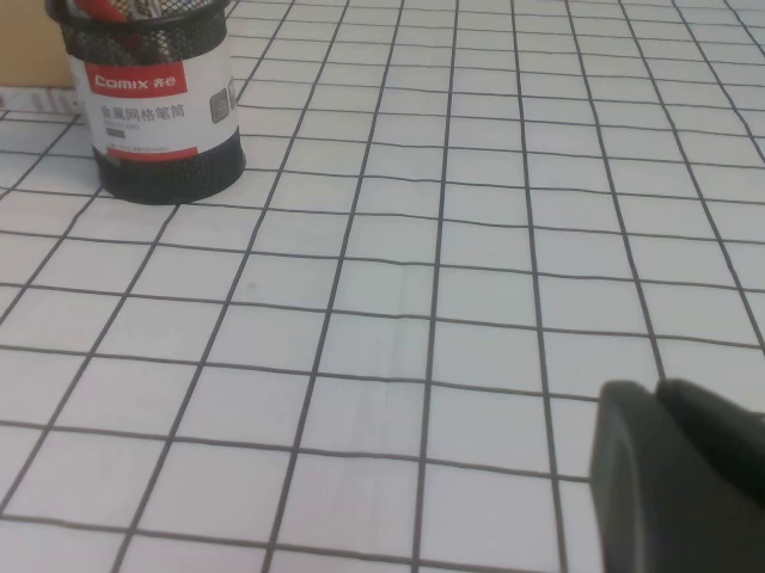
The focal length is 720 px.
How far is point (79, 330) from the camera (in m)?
0.319
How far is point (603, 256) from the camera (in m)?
0.361
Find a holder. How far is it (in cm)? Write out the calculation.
Pixel: (157, 108)
Endpoints: (81, 104), (233, 91)
Size in pixels = sqrt((233 - 81)**2 + (104 - 91)**2) = 153 px
Actual size ~ 7.6 cm
Depth = focal length * actual size / size in pixels = 720 * 7.6 / 153 = 35.8 cm
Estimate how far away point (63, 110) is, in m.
0.470
